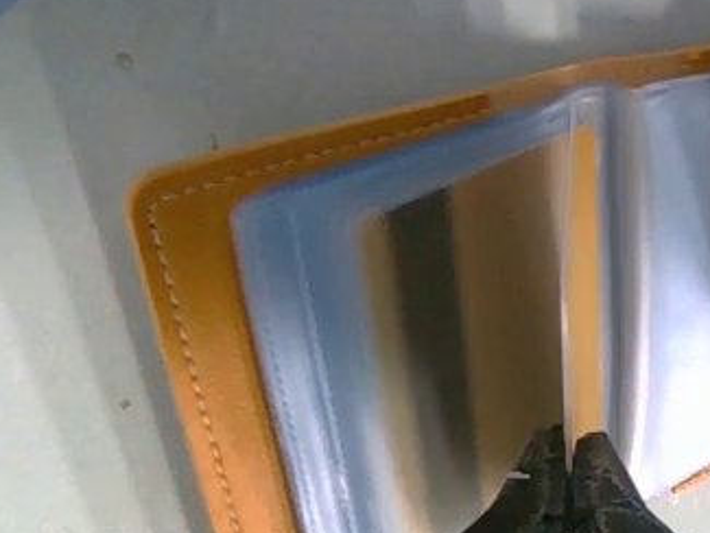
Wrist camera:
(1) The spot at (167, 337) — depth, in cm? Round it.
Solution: 16 cm
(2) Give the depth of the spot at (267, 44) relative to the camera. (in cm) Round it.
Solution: 15 cm
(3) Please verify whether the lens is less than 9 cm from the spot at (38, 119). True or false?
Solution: false
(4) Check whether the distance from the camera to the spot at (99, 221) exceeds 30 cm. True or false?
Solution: false
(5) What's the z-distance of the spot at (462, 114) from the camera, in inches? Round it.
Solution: 6 in
